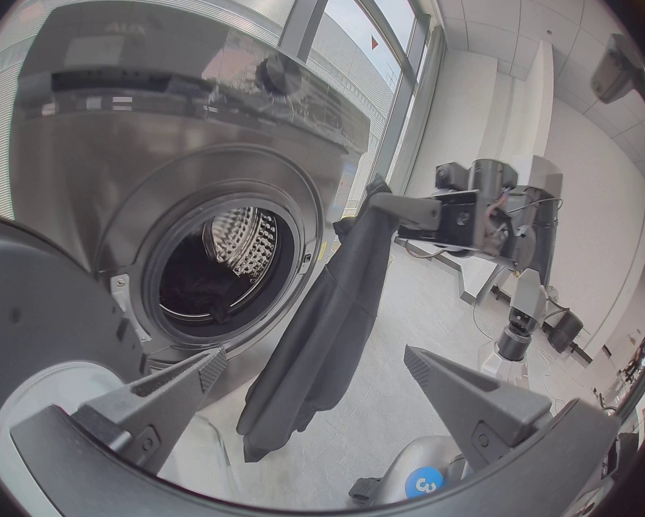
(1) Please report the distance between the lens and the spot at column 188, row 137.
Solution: 15.0 cm
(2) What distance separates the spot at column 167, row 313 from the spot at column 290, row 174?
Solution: 34.6 cm
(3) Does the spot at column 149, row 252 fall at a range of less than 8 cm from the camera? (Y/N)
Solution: N
